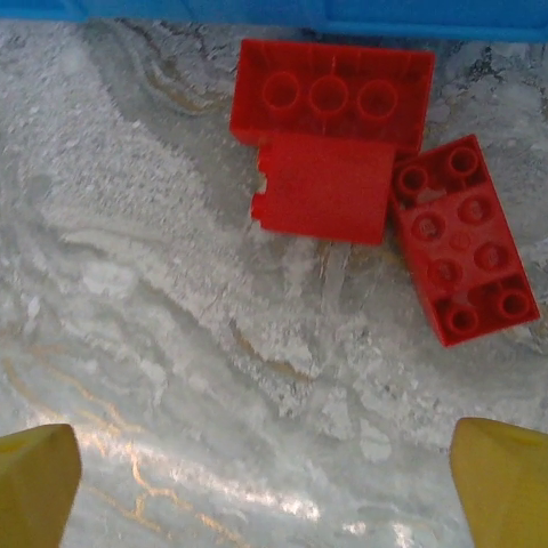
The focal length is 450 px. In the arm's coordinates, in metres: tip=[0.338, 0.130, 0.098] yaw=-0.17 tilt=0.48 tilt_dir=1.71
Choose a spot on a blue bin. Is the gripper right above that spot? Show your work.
Blue bin: pixel (468, 19)
Where the gripper would land: (298, 367)
Offset right in the picture ≈ 0.057 m
Offset up in the picture ≈ 0.111 m
Picture right, in the arm's axes = (cos(yaw), sin(yaw)) = (cos(-0.17), sin(-0.17)) = (0.986, -0.169)
Picture up, in the arm's axes = (-sin(yaw), cos(yaw)) = (0.169, 0.986)
Move = offset right × picture right + offset up × picture up = 0.057 × (0.986, -0.169) + 0.111 × (0.169, 0.986) = (0.075, 0.100) m
Goal = tip + move = (0.338, 0.130) + (0.075, 0.100) = (0.413, 0.230) m
Distance to move = √(0.075² + 0.100²) = 0.125 m
Lined up (within 0.02 m)? 0.125 ≥ 0.02, so no
